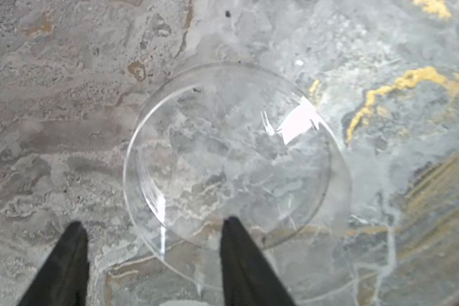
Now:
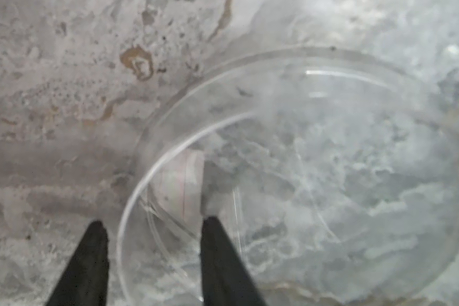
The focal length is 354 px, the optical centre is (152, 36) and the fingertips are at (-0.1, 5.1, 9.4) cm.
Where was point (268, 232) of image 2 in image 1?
[215, 179]
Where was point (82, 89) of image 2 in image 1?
[105, 87]
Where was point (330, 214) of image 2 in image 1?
[250, 165]
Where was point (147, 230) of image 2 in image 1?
[140, 183]
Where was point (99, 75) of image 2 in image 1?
[115, 78]
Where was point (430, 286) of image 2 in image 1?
[316, 217]
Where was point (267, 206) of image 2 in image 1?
[213, 161]
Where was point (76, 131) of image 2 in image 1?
[100, 114]
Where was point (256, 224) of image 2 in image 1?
[207, 174]
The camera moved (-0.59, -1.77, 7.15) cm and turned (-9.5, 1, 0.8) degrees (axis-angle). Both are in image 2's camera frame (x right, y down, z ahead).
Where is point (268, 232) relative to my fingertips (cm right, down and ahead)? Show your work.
Match in image 1: (215, 179)
Lens distortion: small
With the camera's turn undone = (215, 179) rotated by (9.5, -1, -0.8) degrees = (207, 113)
Shift in y = 113 - 232 = -119 px
Pixels from centre = 113 - 36 = 77 px
Depth = (focal length * move down - pixels from centre * move ahead) / shift = (354 * (-1.77) - 77 * 7.15) / (-119) = (-626.58 - 550.55) / (-119) = -1177.13 / (-119) = 9.9 cm
Right of the camera ≈ 3.2 cm
Down from the camera ≈ 5.1 cm
Offset = (right, down, depth) - fingertips = (3.2, 5.1, 9.9) - (-0.1, 5.1, 9.4) = (3.3, 0.0, 0.5) cm
Would closing now pinch that exact spot? maybe
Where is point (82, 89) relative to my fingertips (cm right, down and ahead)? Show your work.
Match in image 1: (105, 87)
Lens distortion: small
With the camera's turn undone = (105, 87) rotated by (9.5, -1, -0.8) degrees = (99, 29)
Shift in y = 29 - 89 = -60 px
Pixels from centre = 29 - 36 = -7 px
Depth = (focal length * move down - pixels from centre * move ahead) / shift = (354 * (-1.77) - (-7) * 7.15) / (-60) = (-626.58 - (-50.05)) / (-60) = -576.53 / (-60) = 9.6 cm
Right of the camera = (x - centre x) * depth / focal length = (82 - 152) * 9.6 / 354 = -1.9 cm
Down from the camera = (y - centre y) * depth / focal length = (89 - 36) * 9.6 / 354 = 1.4 cm
Offset = (right, down, depth) - fingertips = (-1.9, 1.4, 9.6) - (-0.1, 5.1, 9.4) = (-1.8, -3.7, 0.2) cm
Would closing now pinch that exact spot? no
